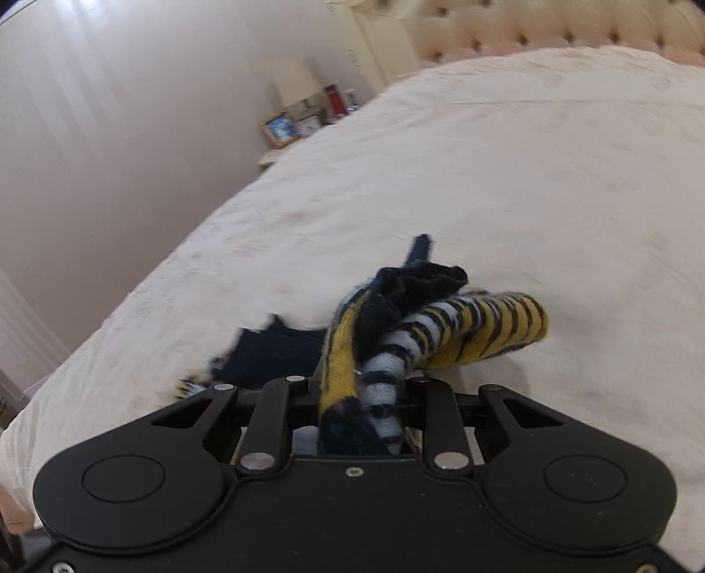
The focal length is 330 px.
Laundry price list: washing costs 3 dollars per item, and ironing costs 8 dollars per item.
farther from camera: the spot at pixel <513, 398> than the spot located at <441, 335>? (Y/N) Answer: N.
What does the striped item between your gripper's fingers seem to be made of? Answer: It seems to be made of soft knitted fabric.
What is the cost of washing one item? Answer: 3 dollars
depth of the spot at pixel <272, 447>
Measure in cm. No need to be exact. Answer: 6 cm.
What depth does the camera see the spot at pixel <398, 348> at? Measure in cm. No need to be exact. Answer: 10 cm.
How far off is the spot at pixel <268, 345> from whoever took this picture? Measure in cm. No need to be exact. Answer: 31 cm.
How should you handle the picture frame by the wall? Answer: Gently, keeping it upright.
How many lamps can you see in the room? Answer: There is one lamp.
